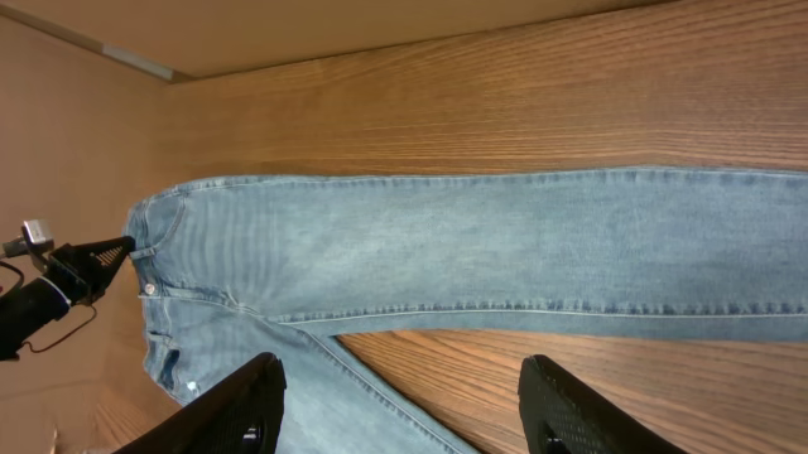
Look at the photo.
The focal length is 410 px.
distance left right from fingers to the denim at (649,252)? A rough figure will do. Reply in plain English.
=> For the fingers to line up with the denim at (649,252), the hand should shift 23 cm to the right.
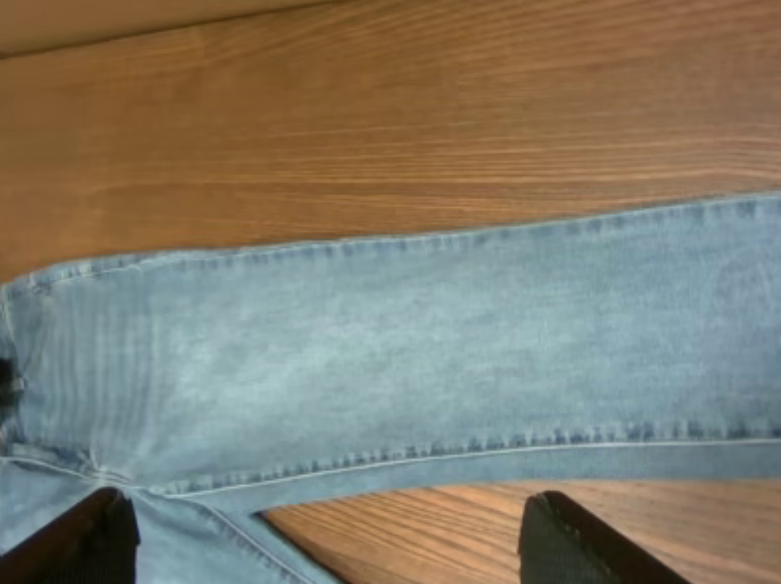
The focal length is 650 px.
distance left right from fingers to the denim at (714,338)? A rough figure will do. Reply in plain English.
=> For the fingers to line up with the denim at (714,338), the hand should shift 23 cm to the right.
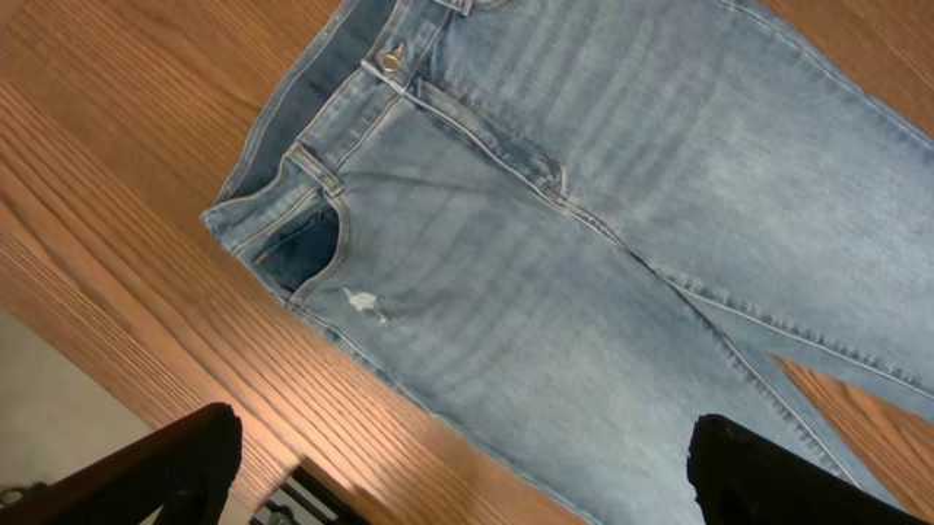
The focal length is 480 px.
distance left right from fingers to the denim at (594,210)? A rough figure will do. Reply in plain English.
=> For the fingers to line up with the denim at (594,210), the hand should shift 10 cm to the right.
